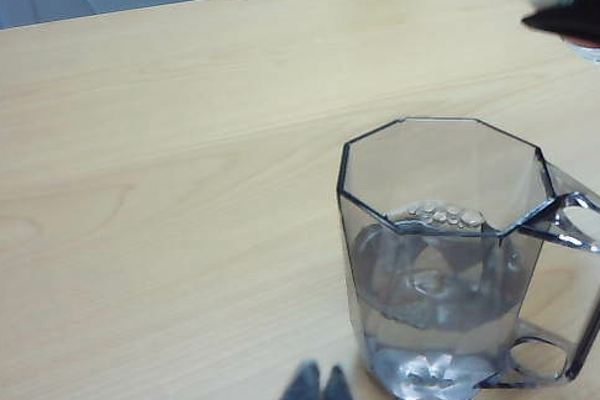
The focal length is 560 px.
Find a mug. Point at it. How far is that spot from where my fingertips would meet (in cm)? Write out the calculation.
Where the fingertips would meet: at (322, 386), depth ≈ 9.5 cm
Mug: at (466, 259), depth ≈ 18.6 cm
Forward = object depth − fingertip depth = 18.6 − 9.5 = 9.1 cm
Right of the fingertips ≈ 3.9 cm
Down from the fingertips ≈ -0.5 cm
Straight-line distance = √(forward² + right² + down²) = √(9.1² + 3.9² + (-0.5)²) = 9.9 cm
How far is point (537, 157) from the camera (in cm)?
21.8
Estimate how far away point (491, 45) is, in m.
0.584
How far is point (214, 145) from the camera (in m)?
0.415
